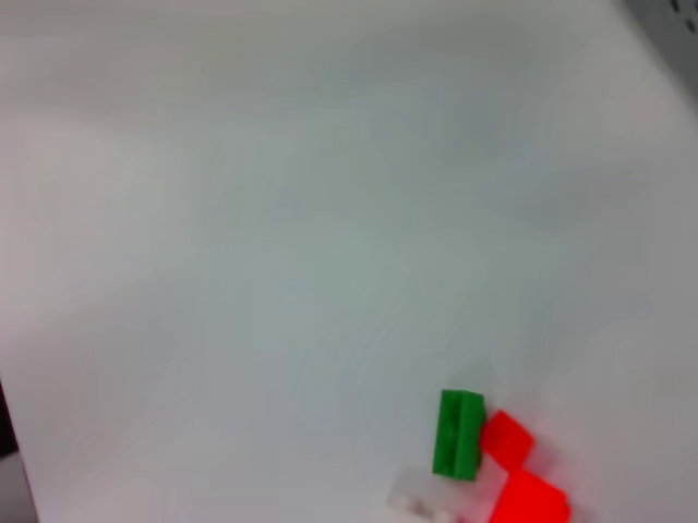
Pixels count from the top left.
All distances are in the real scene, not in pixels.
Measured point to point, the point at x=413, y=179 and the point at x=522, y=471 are 127 mm apart.
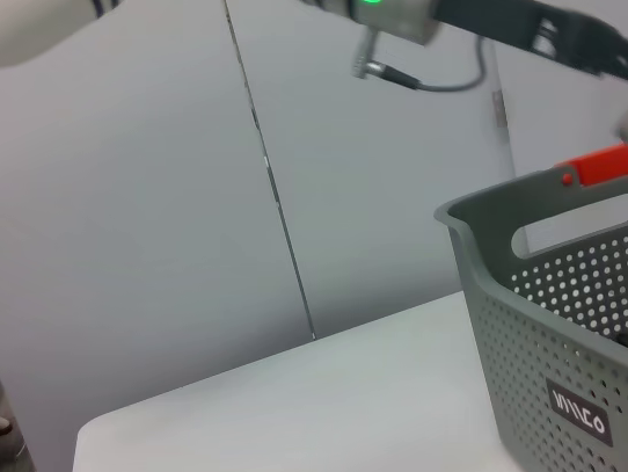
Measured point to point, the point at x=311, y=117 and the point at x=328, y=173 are 73 mm apart.
